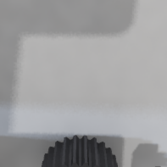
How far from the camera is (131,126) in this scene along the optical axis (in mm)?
123

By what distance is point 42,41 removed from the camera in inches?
4.34

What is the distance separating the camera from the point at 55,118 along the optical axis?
122 millimetres

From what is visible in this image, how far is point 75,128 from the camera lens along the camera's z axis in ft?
0.40

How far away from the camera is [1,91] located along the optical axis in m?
0.12

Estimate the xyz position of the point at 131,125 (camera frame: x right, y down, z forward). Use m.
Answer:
(0.017, 0.015, 0.123)

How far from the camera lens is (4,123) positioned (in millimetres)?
122

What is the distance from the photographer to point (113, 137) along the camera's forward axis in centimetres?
12.5

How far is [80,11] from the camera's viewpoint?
0.350 feet

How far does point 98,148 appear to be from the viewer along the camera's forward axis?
122mm
